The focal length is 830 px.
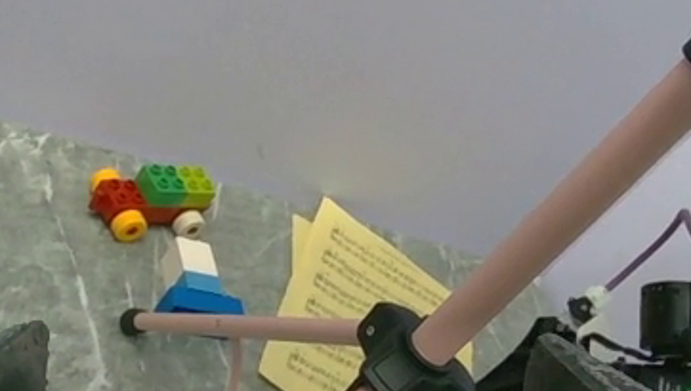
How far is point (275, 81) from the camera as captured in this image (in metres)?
0.78

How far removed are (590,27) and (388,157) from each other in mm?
242

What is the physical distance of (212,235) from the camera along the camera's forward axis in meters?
0.76

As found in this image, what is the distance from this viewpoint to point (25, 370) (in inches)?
5.25

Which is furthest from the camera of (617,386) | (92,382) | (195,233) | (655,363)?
(195,233)

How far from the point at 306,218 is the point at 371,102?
143 millimetres

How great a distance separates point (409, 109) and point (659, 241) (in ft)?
1.25

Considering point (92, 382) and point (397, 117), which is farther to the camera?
point (397, 117)

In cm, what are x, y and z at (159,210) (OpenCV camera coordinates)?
(-16.0, 1.4, 70.2)

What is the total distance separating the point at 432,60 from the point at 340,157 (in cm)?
13.9

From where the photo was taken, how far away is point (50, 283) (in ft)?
1.98

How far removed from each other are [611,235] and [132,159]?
2.036 ft

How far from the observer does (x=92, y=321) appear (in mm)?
599

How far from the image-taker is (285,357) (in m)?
0.69

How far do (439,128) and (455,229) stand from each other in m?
0.17

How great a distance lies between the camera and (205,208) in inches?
28.93

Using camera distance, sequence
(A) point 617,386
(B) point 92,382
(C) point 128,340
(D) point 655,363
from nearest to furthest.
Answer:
(A) point 617,386, (B) point 92,382, (C) point 128,340, (D) point 655,363

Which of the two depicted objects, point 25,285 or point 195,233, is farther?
point 195,233

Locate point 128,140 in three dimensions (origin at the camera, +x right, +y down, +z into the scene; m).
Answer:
(-0.203, -0.051, 0.769)

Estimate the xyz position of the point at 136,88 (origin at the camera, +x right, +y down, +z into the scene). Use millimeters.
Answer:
(-186, -94, 733)

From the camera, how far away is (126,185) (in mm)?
692

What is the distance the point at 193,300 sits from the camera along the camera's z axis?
2.087 ft
